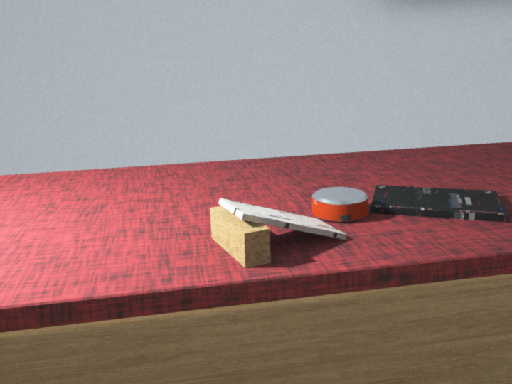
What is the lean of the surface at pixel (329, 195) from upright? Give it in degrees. 90 deg.
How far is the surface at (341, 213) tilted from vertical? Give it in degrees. 0 deg.
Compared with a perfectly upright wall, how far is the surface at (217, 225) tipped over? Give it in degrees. 0 deg.
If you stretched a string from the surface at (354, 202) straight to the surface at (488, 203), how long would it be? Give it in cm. 23 centimetres.
